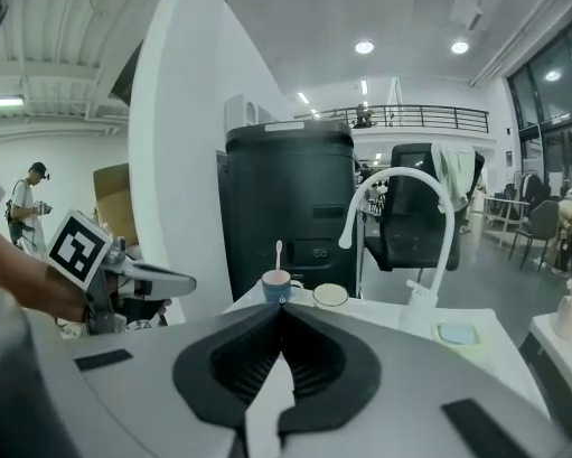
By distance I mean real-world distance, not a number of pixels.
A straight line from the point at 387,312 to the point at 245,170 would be 0.65 metres long.
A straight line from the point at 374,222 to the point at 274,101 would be 2.84 metres long.
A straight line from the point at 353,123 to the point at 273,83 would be 3.46 metres long.
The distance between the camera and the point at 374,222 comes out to 1.05 metres.
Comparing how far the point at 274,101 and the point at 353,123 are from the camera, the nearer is the point at 274,101.
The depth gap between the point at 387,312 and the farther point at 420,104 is 3.42 metres.
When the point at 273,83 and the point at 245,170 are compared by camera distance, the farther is the point at 273,83.
